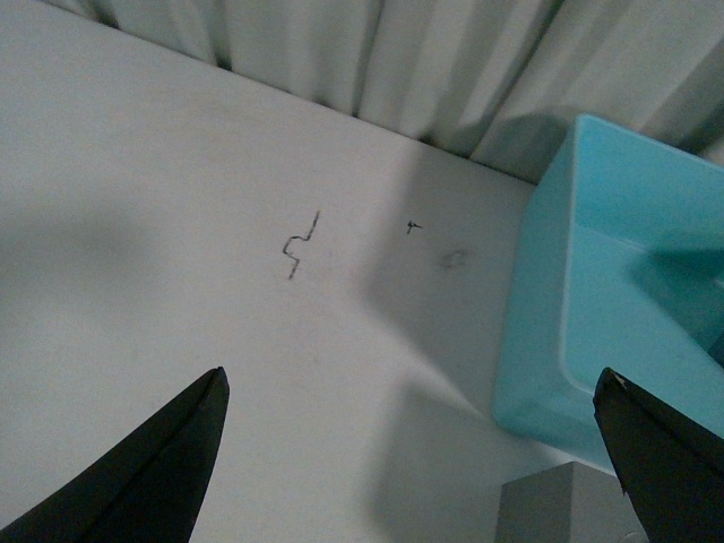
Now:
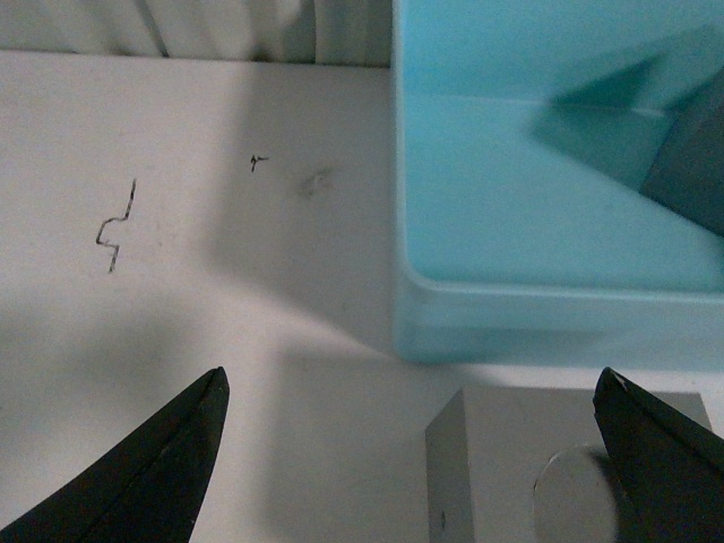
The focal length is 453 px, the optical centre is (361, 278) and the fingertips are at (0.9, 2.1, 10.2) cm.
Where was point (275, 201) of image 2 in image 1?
[421, 264]
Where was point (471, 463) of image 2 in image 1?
[570, 518]
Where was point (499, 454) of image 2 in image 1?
[593, 520]
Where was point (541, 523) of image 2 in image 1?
out of view
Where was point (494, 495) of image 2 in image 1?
out of view
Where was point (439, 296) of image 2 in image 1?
[576, 393]
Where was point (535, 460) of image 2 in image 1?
[615, 532]
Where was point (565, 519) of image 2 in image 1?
out of view
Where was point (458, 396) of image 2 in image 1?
[565, 468]
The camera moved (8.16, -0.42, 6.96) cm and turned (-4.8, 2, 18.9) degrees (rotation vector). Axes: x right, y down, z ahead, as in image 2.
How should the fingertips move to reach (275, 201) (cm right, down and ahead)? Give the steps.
In image 1: (421, 264)
Lens distortion: small
With the camera's turn undone = (421, 264) rotated by (4.8, -2, -18.9) degrees = (392, 210)
Shift in x = 392 − 275 = 117 px
Pixels from centre = 392 − 361 = 31 px
Depth = (focal length × move right − pixels from centre × move ahead) / shift = (453 × 8.16 − 31 × 6.96) / 117 = (3696.48 − 215.76) / 117 = 3480.72 / 117 = 29.7 cm
Right of the camera = (x − centre x) × depth / focal length = (275 − 361) × 29.7 / 453 = -5.6 cm
Down from the camera = (y − centre y) × depth / focal length = (201 − 278) × 29.7 / 453 = -5.0 cm
Offset = (right, down, depth) − fingertips = (-5.6, -5.0, 29.7) − (0.9, 2.1, 10.2) = (-6.5, -7.1, 19.5) cm
Between the fingers? no
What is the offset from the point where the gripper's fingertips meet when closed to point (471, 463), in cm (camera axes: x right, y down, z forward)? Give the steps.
In image 1: (570, 518)
Lens distortion: small
With the camera's turn undone = (570, 518) rotated by (4.8, -2, -18.9) degrees = (602, 396)
Shift in x = 602 − 471 = 131 px
Pixels from centre = 602 − 361 = 241 px
Depth = (focal length × move right − pixels from centre × move ahead) / shift = (453 × 8.16 − 241 × 6.96) / 131 = (3696.48 − 1677.36) / 131 = 2019.12 / 131 = 15.4 cm
Right of the camera = (x − centre x) × depth / focal length = (471 − 361) × 15.4 / 453 = 3.7 cm
Down from the camera = (y − centre y) × depth / focal length = (463 − 278) × 15.4 / 453 = 6.3 cm
Offset = (right, down, depth) − fingertips = (3.7, 6.3, 15.4) − (0.9, 2.1, 10.2) = (2.8, 4.2, 5.2) cm
Between the fingers? no
